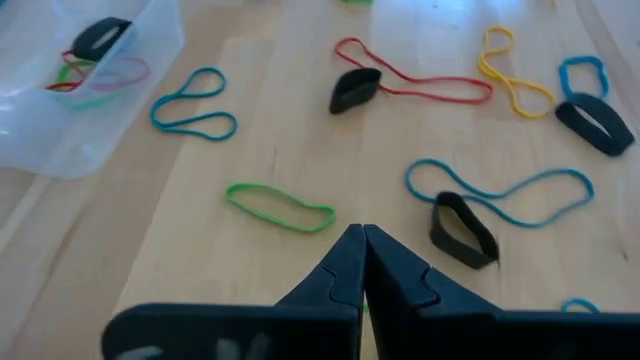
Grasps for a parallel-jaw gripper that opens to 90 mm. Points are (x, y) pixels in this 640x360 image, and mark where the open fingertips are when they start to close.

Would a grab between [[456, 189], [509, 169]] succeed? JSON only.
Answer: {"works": false, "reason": "misses"}

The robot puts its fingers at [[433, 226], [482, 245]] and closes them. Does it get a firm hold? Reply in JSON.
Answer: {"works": false, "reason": "too_narrow"}

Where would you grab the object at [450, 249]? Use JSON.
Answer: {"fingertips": [[424, 250], [482, 220]]}

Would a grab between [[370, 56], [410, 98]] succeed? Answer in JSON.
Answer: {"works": false, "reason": "misses"}

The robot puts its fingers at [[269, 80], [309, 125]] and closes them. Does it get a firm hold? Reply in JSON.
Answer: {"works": false, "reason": "misses"}

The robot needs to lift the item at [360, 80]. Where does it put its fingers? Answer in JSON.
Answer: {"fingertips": [[337, 76], [366, 110]]}

